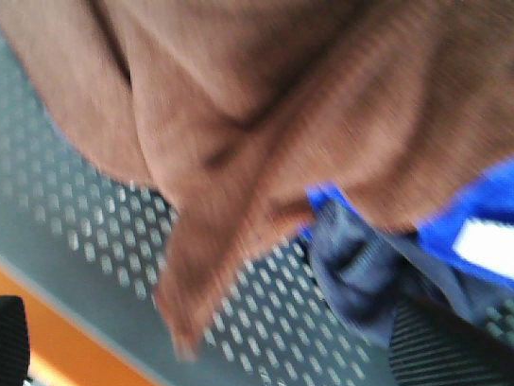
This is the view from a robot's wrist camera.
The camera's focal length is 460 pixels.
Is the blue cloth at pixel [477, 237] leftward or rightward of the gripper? right
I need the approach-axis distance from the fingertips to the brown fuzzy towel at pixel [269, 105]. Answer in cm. roughly 6.9 centimeters
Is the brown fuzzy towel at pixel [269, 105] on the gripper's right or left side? right
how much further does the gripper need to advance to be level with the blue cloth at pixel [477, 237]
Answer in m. roughly 0.088 meters
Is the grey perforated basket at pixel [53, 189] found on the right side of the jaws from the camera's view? no
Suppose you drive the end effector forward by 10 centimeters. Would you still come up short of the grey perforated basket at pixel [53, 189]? yes
